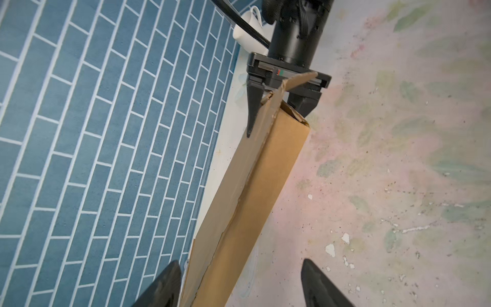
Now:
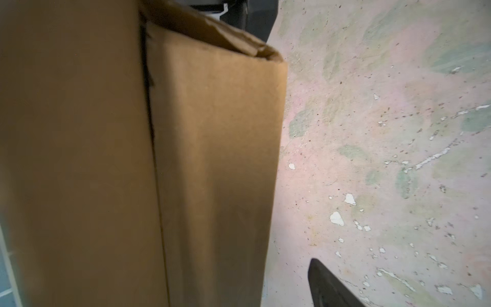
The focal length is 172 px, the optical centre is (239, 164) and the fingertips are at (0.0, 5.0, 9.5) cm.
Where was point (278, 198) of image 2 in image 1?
[289, 217]
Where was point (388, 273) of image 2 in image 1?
out of view
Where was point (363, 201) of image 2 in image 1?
[355, 243]
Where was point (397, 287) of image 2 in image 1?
out of view
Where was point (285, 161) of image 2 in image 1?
[306, 191]
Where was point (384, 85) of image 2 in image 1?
[396, 165]
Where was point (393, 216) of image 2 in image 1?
[374, 263]
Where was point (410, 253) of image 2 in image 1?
[379, 299]
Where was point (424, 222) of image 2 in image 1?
[397, 276]
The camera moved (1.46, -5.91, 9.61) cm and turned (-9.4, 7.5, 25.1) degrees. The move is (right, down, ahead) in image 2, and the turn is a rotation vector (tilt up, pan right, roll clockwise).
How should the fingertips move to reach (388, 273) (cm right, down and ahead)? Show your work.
In image 1: out of view, so can't triangulate
Depth by eye ≈ 23.1 cm
Right of the camera ≈ 20.1 cm
Down from the camera ≈ 13.7 cm
Offset = (right, down, depth) - fingertips = (20.1, 13.7, 23.1) - (0.0, 5.0, 9.5) = (20.1, 8.7, 13.6) cm
Between the fingers? no
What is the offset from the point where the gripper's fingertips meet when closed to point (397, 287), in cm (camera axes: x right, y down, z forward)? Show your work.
In image 1: out of view, so can't triangulate
Depth by eye ≈ 22.8 cm
Right of the camera ≈ 21.0 cm
Down from the camera ≈ 15.3 cm
Offset = (right, down, depth) - fingertips = (21.0, 15.3, 22.8) - (0.0, 5.0, 9.5) = (21.0, 10.3, 13.3) cm
Between the fingers? no
